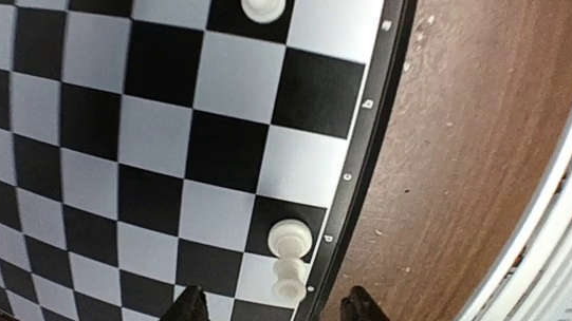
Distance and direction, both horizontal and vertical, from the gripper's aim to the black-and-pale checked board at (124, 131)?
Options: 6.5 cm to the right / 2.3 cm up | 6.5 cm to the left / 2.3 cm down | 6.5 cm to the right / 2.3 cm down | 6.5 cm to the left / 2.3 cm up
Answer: 6.5 cm to the left / 2.3 cm up
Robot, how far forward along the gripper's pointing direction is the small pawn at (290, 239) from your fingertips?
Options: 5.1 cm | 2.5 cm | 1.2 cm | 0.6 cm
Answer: 5.1 cm
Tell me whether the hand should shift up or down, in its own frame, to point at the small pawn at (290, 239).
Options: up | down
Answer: down
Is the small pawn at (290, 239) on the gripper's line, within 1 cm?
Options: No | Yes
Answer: No
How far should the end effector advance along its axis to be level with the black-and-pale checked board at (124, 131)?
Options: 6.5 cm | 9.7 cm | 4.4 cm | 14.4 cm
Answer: 6.5 cm
